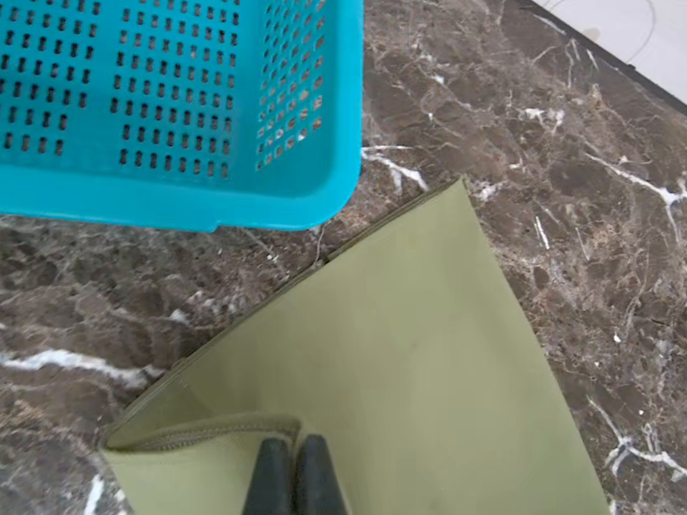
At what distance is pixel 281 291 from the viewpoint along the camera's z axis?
27.6cm

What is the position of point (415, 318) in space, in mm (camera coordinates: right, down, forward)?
(48, 39, 311)

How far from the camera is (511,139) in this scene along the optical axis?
37.2 cm

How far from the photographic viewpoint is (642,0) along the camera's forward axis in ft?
1.36

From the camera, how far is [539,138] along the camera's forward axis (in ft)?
1.26

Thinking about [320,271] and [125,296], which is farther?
[320,271]

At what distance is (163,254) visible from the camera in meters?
0.25

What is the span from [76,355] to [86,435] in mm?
41

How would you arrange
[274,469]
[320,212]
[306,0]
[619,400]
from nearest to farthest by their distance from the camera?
[274,469]
[320,212]
[306,0]
[619,400]

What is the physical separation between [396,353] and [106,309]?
0.622 feet

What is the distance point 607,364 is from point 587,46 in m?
0.28

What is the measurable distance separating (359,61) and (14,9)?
0.723ft

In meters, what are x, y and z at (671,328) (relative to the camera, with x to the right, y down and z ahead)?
(0.284, 0.055, 0.415)

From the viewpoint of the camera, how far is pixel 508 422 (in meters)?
0.33

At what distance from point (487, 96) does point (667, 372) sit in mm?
269

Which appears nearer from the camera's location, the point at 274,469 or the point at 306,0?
the point at 274,469

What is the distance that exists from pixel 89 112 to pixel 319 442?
240mm

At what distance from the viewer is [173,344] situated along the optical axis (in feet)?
0.81

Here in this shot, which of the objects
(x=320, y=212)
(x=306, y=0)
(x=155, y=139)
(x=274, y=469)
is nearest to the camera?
(x=274, y=469)

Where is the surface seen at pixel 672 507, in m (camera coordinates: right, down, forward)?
(0.258, 0.183, 0.387)

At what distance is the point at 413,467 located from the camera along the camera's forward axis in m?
0.30

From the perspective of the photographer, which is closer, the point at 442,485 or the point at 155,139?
the point at 155,139

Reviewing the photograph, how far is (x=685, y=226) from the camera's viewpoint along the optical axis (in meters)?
0.44
